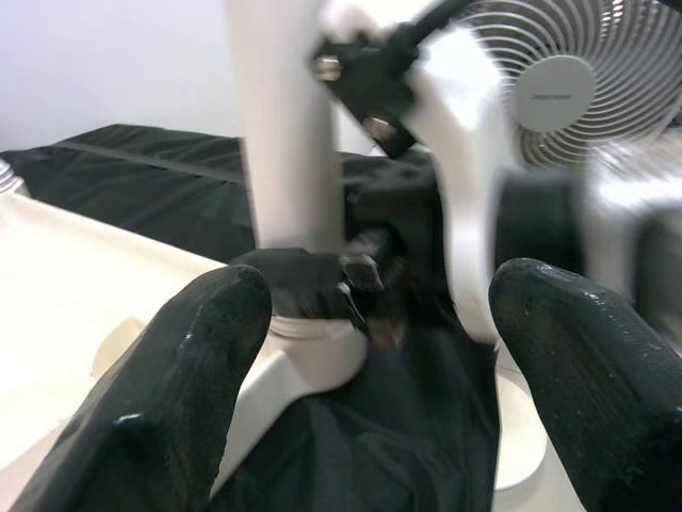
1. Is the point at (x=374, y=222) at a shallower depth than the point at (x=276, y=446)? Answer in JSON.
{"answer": true}
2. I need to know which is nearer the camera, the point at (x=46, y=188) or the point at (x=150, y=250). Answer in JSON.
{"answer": "point at (x=150, y=250)"}
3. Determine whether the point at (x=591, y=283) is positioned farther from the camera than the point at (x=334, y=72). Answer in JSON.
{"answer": false}
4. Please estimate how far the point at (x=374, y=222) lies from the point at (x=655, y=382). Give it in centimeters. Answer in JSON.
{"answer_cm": 8.4}
